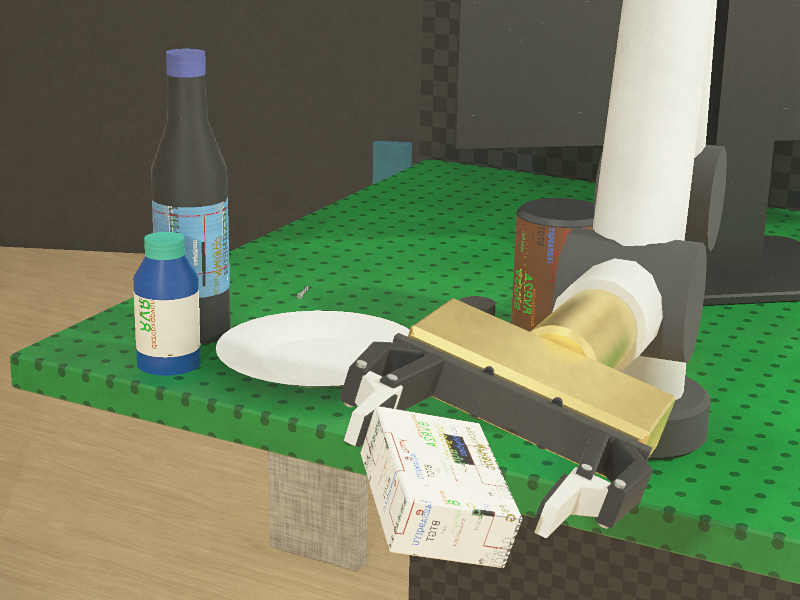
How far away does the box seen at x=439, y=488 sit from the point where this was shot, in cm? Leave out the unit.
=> 54.3
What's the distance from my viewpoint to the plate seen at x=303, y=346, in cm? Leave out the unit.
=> 116.4
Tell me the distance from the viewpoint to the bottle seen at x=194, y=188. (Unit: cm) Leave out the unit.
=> 113.1
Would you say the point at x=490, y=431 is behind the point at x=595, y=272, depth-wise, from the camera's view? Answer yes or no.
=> Yes
